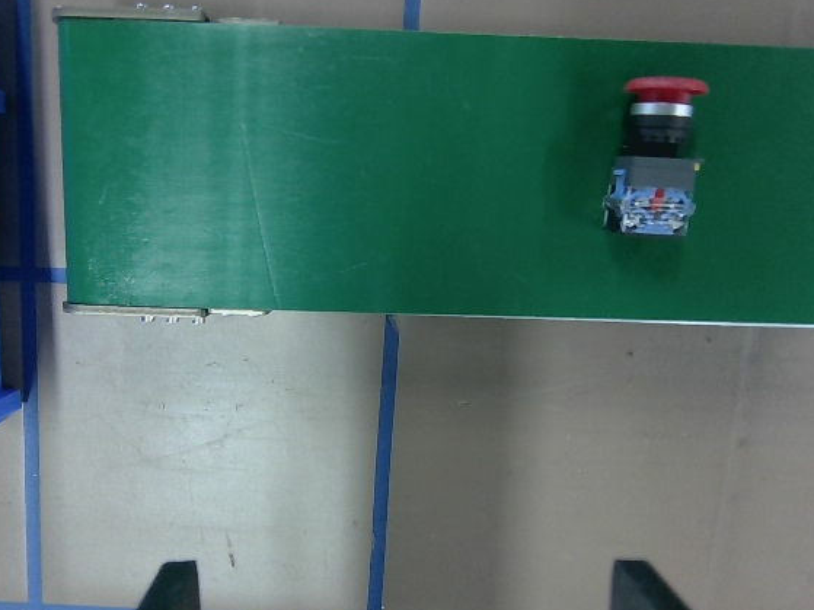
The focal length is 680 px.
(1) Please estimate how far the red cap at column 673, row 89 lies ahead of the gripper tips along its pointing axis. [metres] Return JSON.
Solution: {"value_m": 0.203}
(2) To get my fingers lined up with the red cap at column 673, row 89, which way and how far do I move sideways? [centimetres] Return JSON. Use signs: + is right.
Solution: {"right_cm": 14.6}
